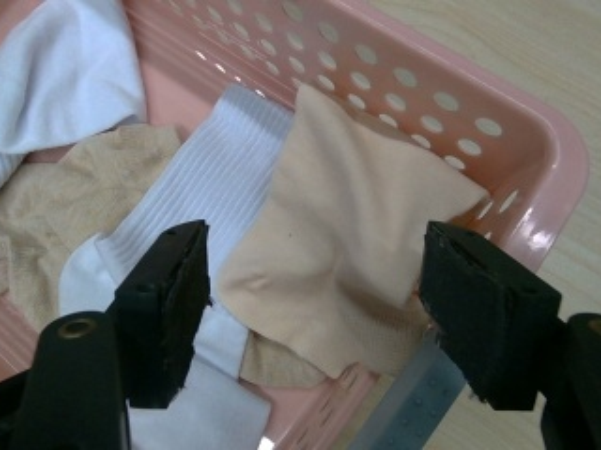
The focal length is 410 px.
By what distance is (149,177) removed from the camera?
0.613 ft

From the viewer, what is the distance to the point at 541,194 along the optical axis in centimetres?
10.9

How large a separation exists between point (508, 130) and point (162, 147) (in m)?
0.145

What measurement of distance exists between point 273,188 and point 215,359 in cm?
8.0

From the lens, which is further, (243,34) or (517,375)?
(243,34)

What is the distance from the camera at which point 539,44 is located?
20.3cm

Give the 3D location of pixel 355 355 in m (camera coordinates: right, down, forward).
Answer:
(0.021, 0.050, 0.159)

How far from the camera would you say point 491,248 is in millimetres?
85

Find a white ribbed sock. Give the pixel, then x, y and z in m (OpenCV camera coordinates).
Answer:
(192, 197), at (-0.049, -0.012, 0.182)

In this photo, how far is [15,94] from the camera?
0.624ft

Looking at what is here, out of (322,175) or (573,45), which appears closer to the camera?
(322,175)

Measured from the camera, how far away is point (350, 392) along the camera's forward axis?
7.20 inches

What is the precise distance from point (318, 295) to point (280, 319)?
0.021 m

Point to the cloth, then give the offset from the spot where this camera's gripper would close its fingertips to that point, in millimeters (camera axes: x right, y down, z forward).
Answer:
[352, 244], offset (14, 0, 21)

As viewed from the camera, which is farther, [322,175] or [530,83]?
[530,83]

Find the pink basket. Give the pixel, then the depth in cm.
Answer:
(538, 141), 11.6 cm

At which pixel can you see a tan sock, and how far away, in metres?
(61, 225), 0.180 metres

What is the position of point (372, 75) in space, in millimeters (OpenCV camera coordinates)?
(25, -52, 142)

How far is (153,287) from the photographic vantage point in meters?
0.068

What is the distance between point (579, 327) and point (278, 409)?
14.3 centimetres

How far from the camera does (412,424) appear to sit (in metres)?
0.103
